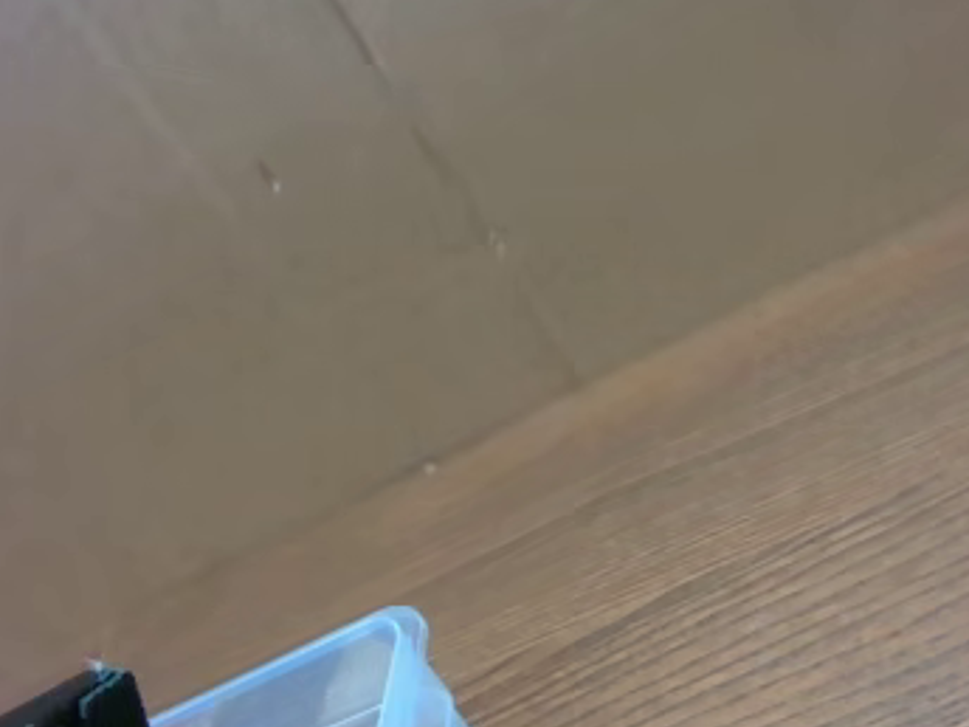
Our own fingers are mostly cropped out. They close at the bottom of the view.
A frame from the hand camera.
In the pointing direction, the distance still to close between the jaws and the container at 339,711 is 18.7 centimetres.
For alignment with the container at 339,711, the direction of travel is left.
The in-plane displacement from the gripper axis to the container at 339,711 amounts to 8.6 centimetres left and 18.0 centimetres down.
